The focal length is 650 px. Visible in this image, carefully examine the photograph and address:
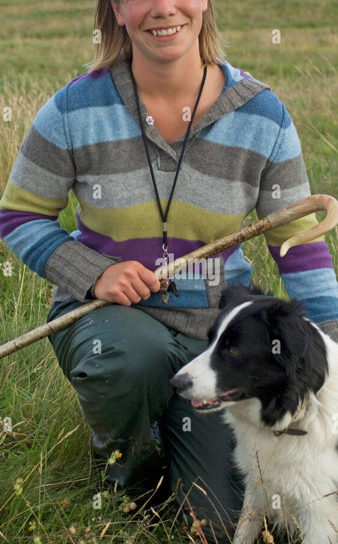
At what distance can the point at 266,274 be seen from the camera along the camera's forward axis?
13.5 feet

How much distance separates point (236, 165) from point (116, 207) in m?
0.53

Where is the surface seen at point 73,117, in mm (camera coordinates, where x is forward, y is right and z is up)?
(2723, -393, 633)

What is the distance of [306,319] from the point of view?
233 centimetres

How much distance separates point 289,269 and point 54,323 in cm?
102

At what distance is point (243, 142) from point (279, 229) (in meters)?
0.41

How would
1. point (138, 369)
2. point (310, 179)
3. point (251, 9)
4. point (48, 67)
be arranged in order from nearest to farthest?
point (138, 369), point (310, 179), point (48, 67), point (251, 9)

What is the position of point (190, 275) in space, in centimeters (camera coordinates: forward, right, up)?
(281, 9, -1)

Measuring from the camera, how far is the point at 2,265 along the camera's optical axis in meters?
4.24

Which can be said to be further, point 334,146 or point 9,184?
point 334,146

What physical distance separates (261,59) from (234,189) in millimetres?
12805

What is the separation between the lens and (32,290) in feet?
12.8

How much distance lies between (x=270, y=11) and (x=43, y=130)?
25.2 meters

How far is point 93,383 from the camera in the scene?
2.54 metres

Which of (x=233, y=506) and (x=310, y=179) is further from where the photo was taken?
(x=310, y=179)

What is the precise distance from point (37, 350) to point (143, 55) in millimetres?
1631

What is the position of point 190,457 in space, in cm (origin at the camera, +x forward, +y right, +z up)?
(281, 9, -81)

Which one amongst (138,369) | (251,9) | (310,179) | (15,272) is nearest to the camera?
(138,369)

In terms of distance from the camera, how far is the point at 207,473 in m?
2.80

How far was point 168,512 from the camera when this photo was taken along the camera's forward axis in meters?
2.67

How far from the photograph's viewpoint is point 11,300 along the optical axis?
12.8 feet

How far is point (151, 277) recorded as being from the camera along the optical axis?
2520 millimetres

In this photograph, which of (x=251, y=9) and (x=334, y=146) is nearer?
(x=334, y=146)
